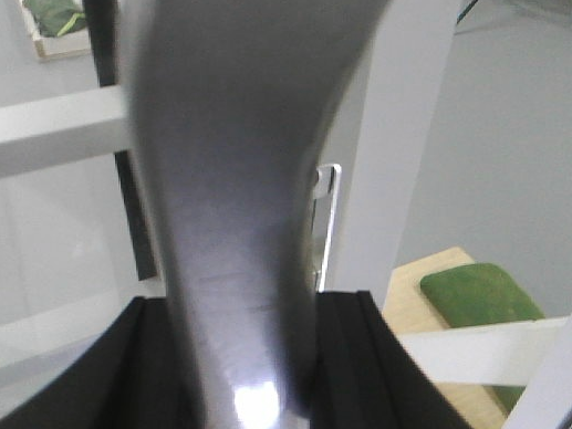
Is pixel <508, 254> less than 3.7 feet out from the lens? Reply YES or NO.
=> NO.
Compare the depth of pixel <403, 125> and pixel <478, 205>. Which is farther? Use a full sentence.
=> Of pixel <403, 125> and pixel <478, 205>, the one sitting further away is pixel <478, 205>.
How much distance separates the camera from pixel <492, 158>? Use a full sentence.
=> In camera coordinates, pixel <492, 158> has a depth of 5.8 feet.
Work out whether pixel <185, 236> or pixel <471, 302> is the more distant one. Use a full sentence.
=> Given pixel <185, 236> and pixel <471, 302>, the farther one from the lens is pixel <471, 302>.
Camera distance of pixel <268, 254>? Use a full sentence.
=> The range from the camera to pixel <268, 254> is 0.3 feet.
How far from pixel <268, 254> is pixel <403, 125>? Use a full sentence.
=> As the crow flies, pixel <403, 125> to pixel <268, 254> is 0.6 feet.
